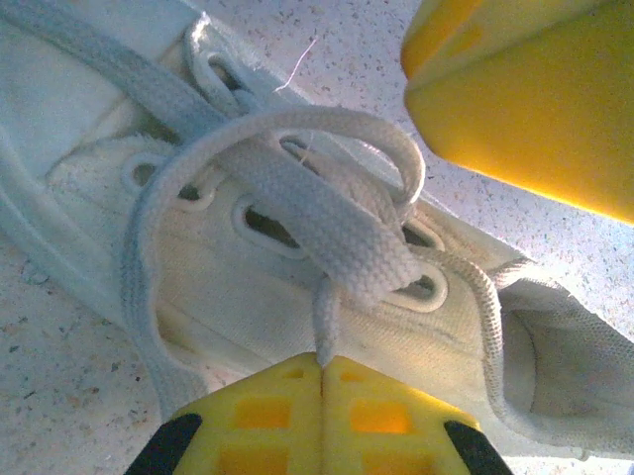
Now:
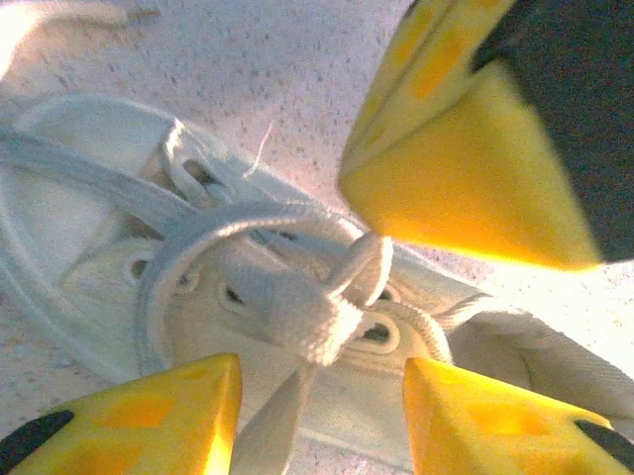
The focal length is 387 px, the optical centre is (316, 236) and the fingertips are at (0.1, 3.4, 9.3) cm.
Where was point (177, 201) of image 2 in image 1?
[197, 98]
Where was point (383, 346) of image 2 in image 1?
[424, 304]
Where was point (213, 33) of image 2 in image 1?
out of view
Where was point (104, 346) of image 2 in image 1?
[89, 263]
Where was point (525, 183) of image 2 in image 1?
out of view
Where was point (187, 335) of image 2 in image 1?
[190, 261]
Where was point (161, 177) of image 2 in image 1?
[183, 73]
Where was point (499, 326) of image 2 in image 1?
[528, 298]
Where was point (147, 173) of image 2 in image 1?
[165, 63]
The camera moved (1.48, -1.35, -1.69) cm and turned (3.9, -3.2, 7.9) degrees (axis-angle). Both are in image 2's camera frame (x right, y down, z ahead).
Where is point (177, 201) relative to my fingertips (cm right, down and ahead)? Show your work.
Same point in image 1: (197, 98)
Lens distortion: small
With the camera's turn undone = (197, 98) rotated by (-3.9, 3.2, -7.9) degrees = (207, 144)
Disparity in y = 144 − 201 = -57 px
Pixels from centre = 144 − 236 = -92 px
Depth = (focal length × move down − pixels from centre × move ahead) ÷ disparity = (387 × (-1.35) − (-92) × (-1.69)) ÷ (-57) = (-522.45 − 155.48) ÷ (-57) = -677.93 ÷ (-57) = 11.9 cm
Right of the camera = (x − centre x) × depth ÷ focal length = (177 − 316) × 11.9 ÷ 387 = -4.3 cm
Down from the camera = (y − centre y) × depth ÷ focal length = (201 − 236) × 11.9 ÷ 387 = -1.1 cm
From the fingertips = (right, down, depth) − fingertips = (-4.3, -1.1, 11.9) − (0.1, 3.4, 9.3) = (-4.4, -4.5, 2.6) cm
Between the fingers? no
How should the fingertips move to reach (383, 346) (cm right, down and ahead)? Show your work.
Same point in image 1: (424, 304)
Lens distortion: small
With the camera's turn undone = (424, 304) rotated by (-3.9, 3.2, -7.9) degrees = (460, 315)
Disparity in x = 460 − 383 = 77 px
Pixels from centre = 460 − 316 = 144 px
Depth = (focal length × move right − pixels from centre × move ahead) ÷ disparity = (387 × 1.48 − 144 × (-1.69)) ÷ 77 = (572.76 − (-243.36)) ÷ 77 = 816.12 ÷ 77 = 10.6 cm
Right of the camera = (x − centre x) × depth ÷ focal length = (383 − 316) × 10.6 ÷ 387 = 1.8 cm
Down from the camera = (y − centre y) × depth ÷ focal length = (346 − 236) × 10.6 ÷ 387 = 3.0 cm
From the fingertips = (right, down, depth) − fingertips = (1.8, 3.0, 10.6) − (0.1, 3.4, 9.3) = (1.7, -0.4, 1.3) cm
Between the fingers? maybe
